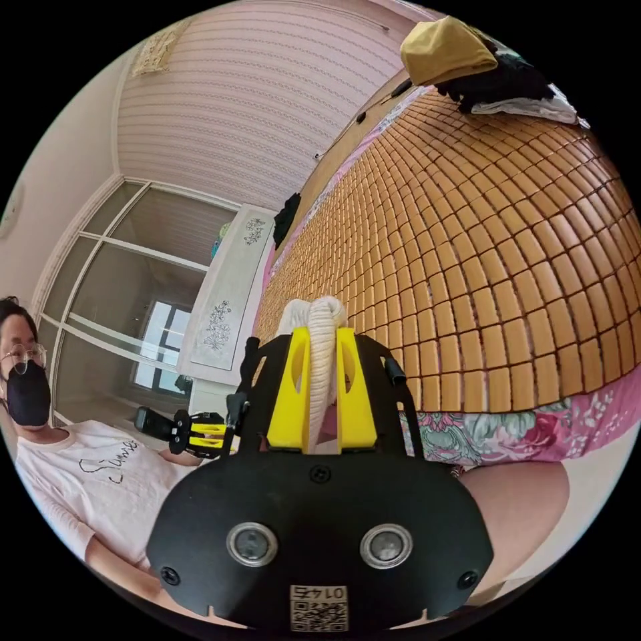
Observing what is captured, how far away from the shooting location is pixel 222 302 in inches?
63.83

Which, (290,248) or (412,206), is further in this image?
(290,248)

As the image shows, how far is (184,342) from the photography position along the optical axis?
4.610 ft

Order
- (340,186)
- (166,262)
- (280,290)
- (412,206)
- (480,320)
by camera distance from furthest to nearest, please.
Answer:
(166,262) > (280,290) > (340,186) > (412,206) > (480,320)

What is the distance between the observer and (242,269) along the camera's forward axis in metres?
1.784

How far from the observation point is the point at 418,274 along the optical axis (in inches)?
10.14

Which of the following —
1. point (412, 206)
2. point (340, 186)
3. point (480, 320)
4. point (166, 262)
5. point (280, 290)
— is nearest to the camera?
point (480, 320)

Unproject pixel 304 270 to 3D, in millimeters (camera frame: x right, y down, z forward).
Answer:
(-58, -237, 767)

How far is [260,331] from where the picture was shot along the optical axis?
51.31 inches

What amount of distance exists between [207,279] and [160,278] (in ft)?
2.068

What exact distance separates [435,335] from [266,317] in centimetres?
112.9

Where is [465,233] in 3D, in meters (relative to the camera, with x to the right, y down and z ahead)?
(0.200, -0.127, 0.192)

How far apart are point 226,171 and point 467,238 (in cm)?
254.0

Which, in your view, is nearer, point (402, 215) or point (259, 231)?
point (402, 215)

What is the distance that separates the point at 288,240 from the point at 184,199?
1920mm

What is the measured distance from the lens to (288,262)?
1118 millimetres

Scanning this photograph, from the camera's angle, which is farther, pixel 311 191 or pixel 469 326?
pixel 311 191

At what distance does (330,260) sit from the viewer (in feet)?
1.904

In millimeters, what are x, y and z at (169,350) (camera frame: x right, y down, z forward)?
(-1412, 221, 1455)

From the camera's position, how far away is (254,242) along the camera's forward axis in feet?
6.322

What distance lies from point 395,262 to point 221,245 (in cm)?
205.0

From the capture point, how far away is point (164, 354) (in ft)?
4.650

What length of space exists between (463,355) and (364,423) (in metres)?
0.182
